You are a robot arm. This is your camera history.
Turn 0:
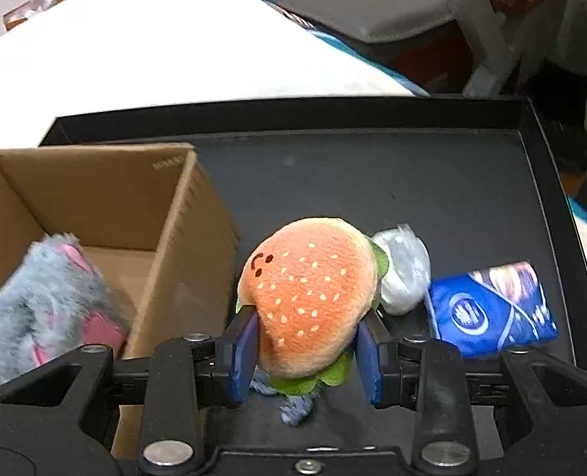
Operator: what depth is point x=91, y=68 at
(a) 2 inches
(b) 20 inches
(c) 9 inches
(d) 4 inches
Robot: b
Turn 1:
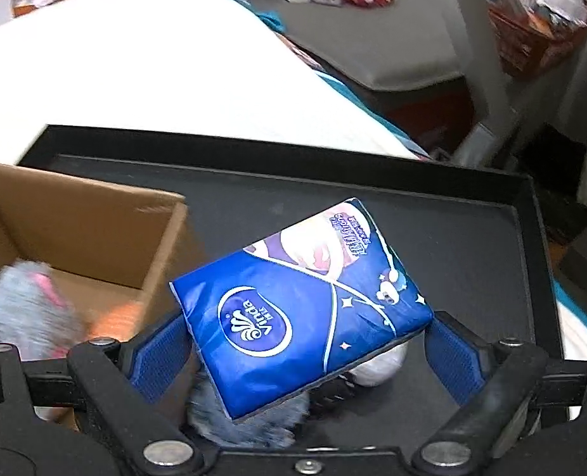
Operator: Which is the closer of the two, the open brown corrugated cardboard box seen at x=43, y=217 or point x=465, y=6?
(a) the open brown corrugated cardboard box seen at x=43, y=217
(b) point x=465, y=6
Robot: a
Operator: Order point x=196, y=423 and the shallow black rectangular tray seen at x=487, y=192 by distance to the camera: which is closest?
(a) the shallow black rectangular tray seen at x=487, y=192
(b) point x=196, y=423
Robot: b
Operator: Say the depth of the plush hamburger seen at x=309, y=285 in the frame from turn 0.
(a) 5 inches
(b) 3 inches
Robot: a
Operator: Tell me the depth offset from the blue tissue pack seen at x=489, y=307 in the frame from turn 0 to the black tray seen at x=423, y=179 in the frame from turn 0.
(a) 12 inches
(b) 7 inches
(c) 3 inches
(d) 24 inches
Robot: c
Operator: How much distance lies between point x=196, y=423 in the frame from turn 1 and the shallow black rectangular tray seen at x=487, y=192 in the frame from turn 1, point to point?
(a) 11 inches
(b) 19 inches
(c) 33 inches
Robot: a
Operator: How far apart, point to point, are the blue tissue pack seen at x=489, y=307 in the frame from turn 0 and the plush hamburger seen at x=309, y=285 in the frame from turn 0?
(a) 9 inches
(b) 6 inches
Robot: b
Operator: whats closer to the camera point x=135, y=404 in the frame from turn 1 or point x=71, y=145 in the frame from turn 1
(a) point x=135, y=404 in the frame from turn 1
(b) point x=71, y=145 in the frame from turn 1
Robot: a
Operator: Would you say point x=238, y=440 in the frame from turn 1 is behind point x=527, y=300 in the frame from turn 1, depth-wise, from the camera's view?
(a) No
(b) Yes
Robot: a
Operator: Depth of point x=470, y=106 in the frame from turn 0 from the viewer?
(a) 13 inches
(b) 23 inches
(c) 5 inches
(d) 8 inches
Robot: a
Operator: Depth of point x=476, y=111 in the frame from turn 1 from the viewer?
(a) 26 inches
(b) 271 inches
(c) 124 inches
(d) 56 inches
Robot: a
